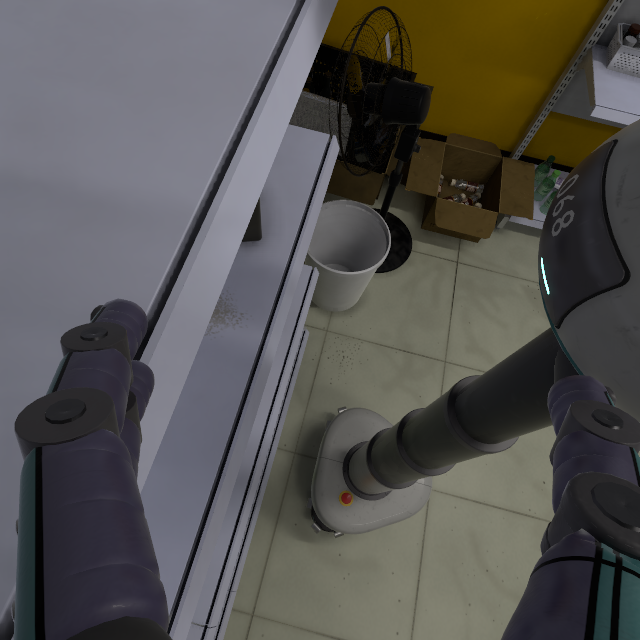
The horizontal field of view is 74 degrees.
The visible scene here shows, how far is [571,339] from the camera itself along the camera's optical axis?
26.3cm

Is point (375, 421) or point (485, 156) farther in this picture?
point (485, 156)

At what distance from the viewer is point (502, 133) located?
2.189 m

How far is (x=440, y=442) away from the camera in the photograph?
2.207ft

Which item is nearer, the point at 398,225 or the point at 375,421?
the point at 375,421

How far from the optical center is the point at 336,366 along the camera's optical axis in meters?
1.828

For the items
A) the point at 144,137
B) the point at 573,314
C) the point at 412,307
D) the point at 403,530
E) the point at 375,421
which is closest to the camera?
the point at 573,314

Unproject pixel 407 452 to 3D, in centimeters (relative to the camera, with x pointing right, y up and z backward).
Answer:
(17.3, -26.2, -83.3)

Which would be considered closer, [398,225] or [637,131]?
[637,131]

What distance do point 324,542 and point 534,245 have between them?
1760 millimetres

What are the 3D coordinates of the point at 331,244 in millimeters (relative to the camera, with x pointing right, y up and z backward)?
(52, 342, -1911)

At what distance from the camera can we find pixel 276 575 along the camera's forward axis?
1.483m

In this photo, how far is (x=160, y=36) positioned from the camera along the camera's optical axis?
0.322 m

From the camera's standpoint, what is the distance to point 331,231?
6.014 feet

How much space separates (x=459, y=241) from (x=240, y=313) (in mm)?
1768

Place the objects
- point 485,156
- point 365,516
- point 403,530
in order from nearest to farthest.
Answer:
point 365,516
point 403,530
point 485,156

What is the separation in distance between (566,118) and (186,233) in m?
2.380

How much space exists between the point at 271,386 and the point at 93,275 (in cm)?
92.4

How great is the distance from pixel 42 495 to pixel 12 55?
378mm

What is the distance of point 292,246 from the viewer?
0.732 m

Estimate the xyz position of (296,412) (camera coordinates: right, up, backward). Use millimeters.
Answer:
(-96, -379, -1729)

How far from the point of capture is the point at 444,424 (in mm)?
636

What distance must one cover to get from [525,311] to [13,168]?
6.971 feet
